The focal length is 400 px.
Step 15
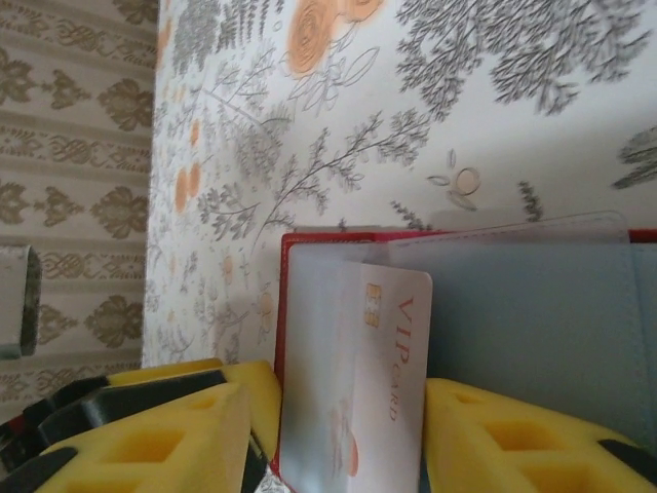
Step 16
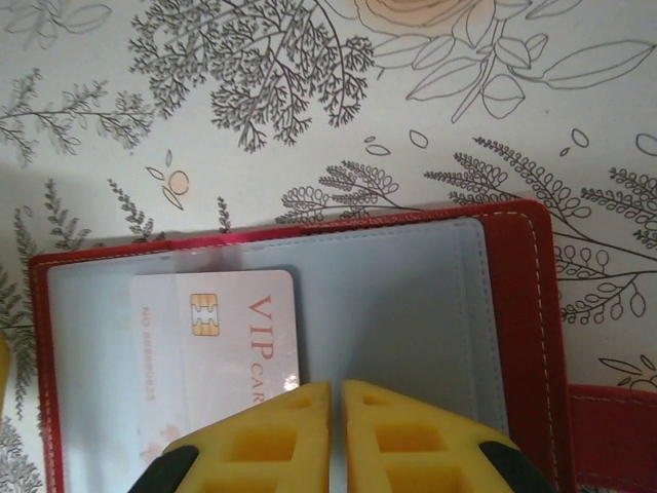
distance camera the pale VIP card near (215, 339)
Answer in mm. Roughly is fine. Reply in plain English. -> It's about 114 mm away.
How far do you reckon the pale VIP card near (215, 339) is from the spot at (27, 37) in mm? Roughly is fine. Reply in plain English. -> Around 130 mm, point to point.
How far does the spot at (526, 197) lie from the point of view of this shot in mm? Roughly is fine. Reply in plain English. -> Looks like 90 mm.
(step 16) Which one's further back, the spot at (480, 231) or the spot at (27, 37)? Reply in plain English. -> I think the spot at (27, 37).
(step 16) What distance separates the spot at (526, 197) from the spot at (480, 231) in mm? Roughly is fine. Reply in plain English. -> Straight line: 14 mm.
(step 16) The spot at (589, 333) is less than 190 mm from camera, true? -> Yep.
